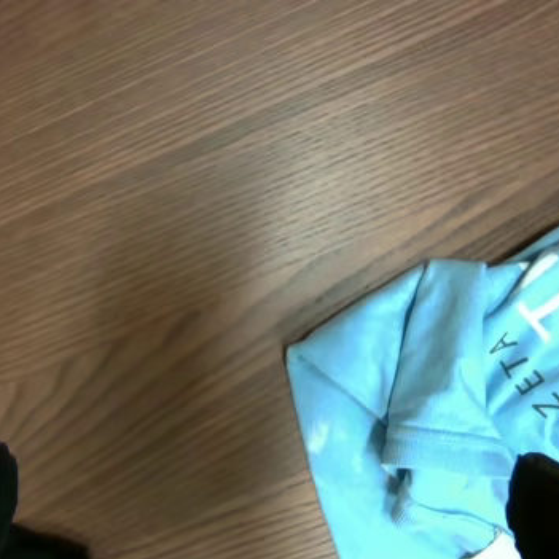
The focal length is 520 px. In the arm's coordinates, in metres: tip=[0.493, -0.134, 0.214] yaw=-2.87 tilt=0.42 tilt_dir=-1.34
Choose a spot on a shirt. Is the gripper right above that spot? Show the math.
Shirt: at (551, 351)
Going straight down, the gripper lands at: (258, 329)
Error right in the picture ≈ 0.170 m
Error up in the picture ≈ -0.009 m
Picture right, in the arm's axes = (cos(yaw), sin(yaw)) = (cos(-2.87), sin(-2.87)) = (-0.963, -0.268)
Picture up, in the arm's axes = (-sin(yaw), cos(yaw)) = (0.268, -0.963)
Move = error right * picture right + error up * picture up = 0.170 * (-0.963, -0.268) + (-0.009) * (0.268, -0.963) = (-0.166, -0.037) m
Goal = tip + move = (0.493, -0.134) + (-0.166, -0.037) = (0.327, -0.171) m
Distance to move = sqrt((-0.166)^2 + (-0.037)^2) = 0.170 m
Lined up (within 0.02 m)? 0.170 >= 0.02, so no
